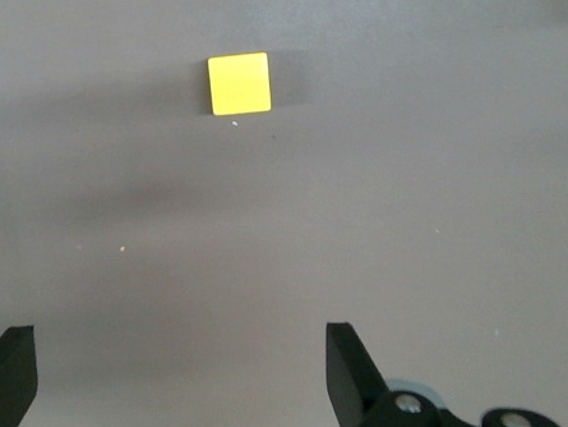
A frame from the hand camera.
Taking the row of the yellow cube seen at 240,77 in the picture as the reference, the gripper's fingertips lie below it.
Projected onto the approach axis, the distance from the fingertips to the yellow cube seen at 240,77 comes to 26.7 cm.
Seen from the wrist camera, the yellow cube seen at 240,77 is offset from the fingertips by 3.6 cm right.
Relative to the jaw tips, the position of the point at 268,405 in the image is lower.
